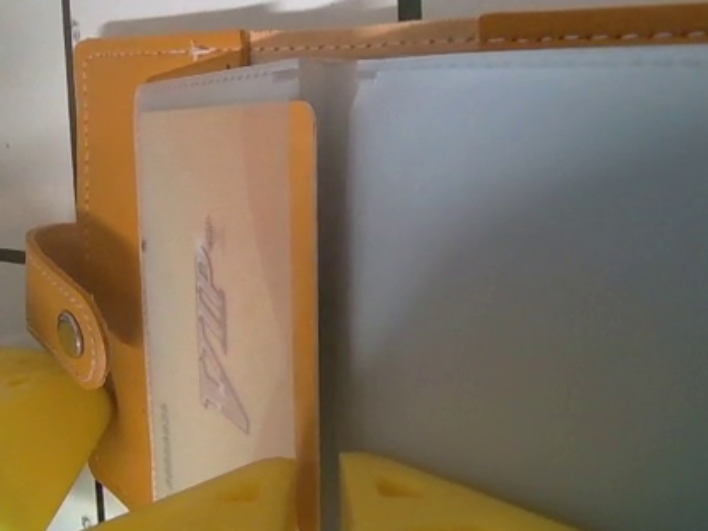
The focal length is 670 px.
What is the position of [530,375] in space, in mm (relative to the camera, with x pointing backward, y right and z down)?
(-72, 18, 11)

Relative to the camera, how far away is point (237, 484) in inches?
3.18

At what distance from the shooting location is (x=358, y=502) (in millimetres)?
76

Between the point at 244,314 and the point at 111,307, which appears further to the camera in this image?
the point at 111,307

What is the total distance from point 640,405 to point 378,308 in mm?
32

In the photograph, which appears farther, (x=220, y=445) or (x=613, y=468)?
(x=220, y=445)

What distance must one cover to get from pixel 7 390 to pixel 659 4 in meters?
0.133

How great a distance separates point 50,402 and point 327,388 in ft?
0.249

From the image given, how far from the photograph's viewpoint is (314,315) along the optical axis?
89mm

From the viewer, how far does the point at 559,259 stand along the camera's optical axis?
0.224 ft

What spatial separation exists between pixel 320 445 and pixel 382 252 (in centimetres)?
3.1

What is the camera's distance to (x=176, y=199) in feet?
0.366

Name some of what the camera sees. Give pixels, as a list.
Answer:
- clear sleeve [577,305]

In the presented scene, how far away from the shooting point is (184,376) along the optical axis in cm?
11.6

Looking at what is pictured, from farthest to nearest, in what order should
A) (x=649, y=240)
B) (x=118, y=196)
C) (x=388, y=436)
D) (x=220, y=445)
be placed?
(x=118, y=196) → (x=220, y=445) → (x=388, y=436) → (x=649, y=240)

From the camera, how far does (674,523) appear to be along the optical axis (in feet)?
0.215

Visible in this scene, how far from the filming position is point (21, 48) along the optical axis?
17.1cm

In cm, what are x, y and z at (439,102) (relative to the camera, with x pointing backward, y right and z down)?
(-7.6, 1.0, -1.8)
